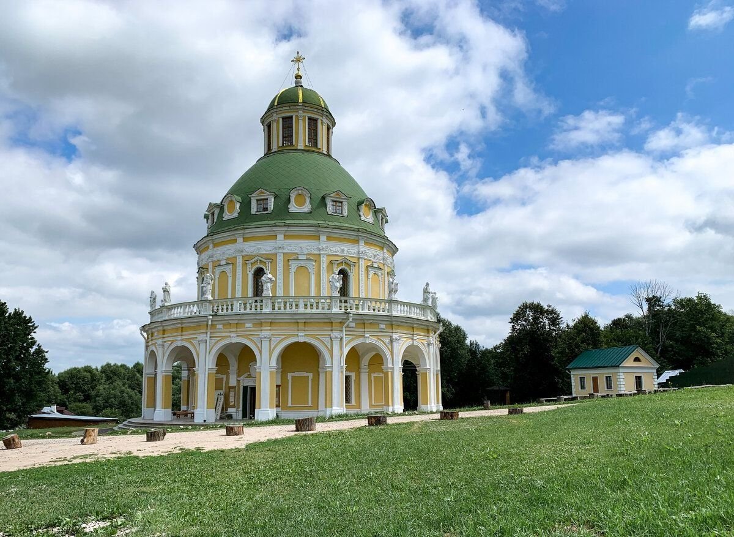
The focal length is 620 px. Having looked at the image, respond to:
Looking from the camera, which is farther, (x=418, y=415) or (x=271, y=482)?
(x=418, y=415)

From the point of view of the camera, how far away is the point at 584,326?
54000 millimetres

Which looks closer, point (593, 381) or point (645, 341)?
point (593, 381)

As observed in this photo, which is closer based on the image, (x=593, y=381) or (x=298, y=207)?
(x=298, y=207)

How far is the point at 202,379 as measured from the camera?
29.3 metres

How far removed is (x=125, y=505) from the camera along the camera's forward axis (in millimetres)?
10109

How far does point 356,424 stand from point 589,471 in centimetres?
1420

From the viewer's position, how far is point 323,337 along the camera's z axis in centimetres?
2956

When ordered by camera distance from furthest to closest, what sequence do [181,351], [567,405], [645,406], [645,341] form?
[645,341] > [181,351] > [567,405] > [645,406]

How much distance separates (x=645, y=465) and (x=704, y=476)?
121 cm

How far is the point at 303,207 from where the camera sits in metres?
35.0

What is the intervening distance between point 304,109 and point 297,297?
1567cm

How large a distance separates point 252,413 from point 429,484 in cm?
2385

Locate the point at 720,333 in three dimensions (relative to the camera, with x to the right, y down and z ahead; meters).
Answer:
(35.17, 6.46, 61.94)

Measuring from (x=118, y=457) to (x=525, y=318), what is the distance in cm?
4646

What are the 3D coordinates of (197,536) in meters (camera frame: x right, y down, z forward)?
(-2.21, 3.51, 8.14)

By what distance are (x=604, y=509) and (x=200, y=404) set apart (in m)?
24.6

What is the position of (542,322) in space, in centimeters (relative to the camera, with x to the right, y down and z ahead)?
(1609, 492, 5691)

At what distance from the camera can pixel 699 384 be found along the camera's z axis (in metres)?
47.2

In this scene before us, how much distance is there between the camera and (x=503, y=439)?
45.7 ft

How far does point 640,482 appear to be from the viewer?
8.09m

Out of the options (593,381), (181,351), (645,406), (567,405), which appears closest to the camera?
(645,406)

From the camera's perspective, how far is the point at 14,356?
3781cm
